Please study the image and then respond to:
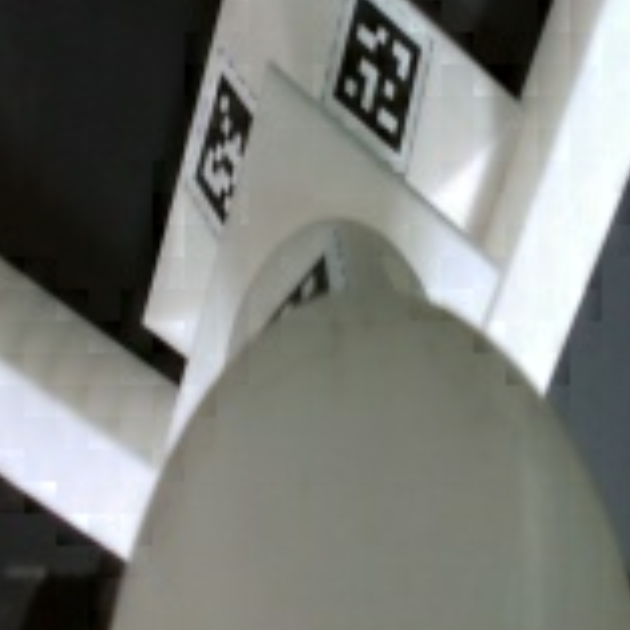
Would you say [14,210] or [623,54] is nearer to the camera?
[623,54]

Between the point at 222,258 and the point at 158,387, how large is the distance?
7.6 centimetres

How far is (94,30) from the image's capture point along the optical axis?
0.19 meters

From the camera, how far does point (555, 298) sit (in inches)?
6.71

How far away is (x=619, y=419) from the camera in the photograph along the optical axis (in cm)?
21.3

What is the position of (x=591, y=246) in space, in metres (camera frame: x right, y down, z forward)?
(0.073, -0.010, 0.167)

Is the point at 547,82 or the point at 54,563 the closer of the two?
the point at 547,82

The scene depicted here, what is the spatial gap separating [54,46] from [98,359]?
5.4cm

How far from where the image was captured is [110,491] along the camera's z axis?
0.18 m

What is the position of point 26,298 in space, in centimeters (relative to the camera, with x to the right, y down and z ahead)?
(-8.8, -0.3, 19.5)

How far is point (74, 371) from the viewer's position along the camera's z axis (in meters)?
0.19

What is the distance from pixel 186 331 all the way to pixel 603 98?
4.78 inches

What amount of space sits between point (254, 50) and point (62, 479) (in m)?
0.09

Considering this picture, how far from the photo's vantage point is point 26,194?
19.7 centimetres

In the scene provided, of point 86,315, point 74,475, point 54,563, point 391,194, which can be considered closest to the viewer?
point 391,194

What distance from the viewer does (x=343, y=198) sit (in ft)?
0.43

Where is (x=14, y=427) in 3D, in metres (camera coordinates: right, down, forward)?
(-0.085, 0.018, 0.181)

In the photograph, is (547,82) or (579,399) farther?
(579,399)

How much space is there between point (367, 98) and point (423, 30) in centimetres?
2.1

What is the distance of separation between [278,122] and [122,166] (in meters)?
0.08

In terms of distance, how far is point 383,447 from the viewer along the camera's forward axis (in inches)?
2.58

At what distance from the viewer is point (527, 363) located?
17.5 centimetres

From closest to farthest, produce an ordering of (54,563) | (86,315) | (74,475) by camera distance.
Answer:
(74,475)
(86,315)
(54,563)
